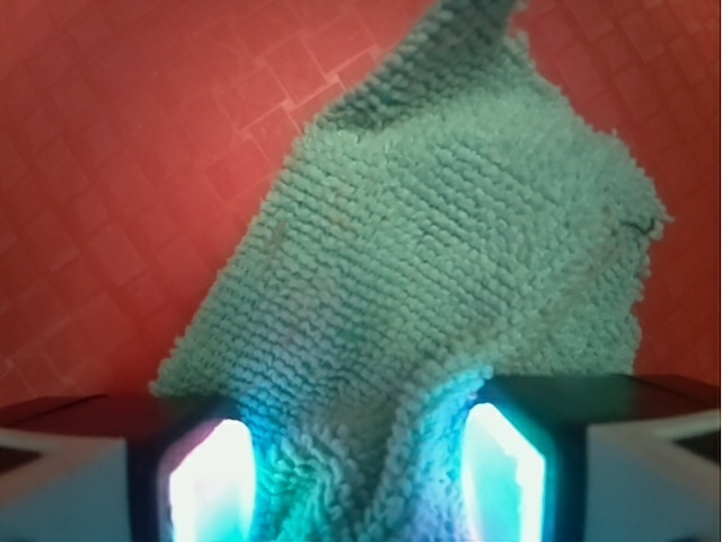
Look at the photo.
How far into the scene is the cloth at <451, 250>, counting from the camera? approx. 6.9 centimetres
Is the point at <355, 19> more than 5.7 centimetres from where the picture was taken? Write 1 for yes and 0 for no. 1
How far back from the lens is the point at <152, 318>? approx. 8.0 centimetres
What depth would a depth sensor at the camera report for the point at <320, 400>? approx. 7.2 centimetres
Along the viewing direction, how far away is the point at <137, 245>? approx. 7.8 centimetres
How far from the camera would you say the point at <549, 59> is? approx. 7.7 centimetres
